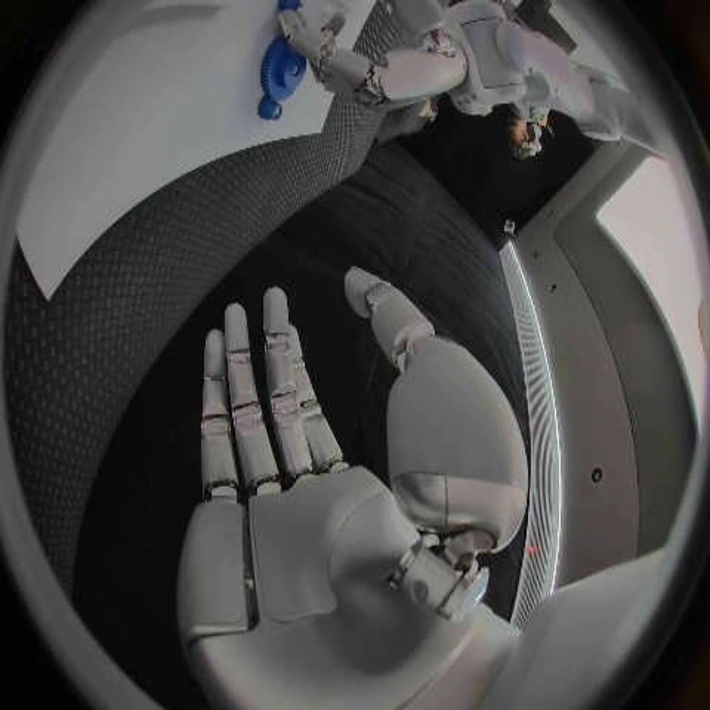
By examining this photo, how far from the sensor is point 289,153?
9.03 inches

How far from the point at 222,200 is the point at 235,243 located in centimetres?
8.0

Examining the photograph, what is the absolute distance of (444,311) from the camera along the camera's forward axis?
97.8cm

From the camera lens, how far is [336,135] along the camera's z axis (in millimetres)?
311

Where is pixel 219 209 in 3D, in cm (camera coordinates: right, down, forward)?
(-15.4, -13.6, 18.0)

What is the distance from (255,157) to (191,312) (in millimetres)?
188

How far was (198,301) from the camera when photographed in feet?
0.765

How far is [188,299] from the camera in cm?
20.8

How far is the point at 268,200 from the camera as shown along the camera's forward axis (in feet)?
0.865

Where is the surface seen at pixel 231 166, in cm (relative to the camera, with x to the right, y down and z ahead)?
(-12.9, -16.3, 15.5)

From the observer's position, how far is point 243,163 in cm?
16.7

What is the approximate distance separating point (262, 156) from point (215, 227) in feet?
0.303

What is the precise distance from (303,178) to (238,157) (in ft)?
0.642

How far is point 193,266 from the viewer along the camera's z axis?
0.188m

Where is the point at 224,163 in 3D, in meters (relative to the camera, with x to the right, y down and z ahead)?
(-0.130, -0.157, 0.143)

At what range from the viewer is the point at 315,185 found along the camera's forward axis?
1.279 ft

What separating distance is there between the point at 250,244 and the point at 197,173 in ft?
0.565

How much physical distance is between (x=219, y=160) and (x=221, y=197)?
0.132 ft
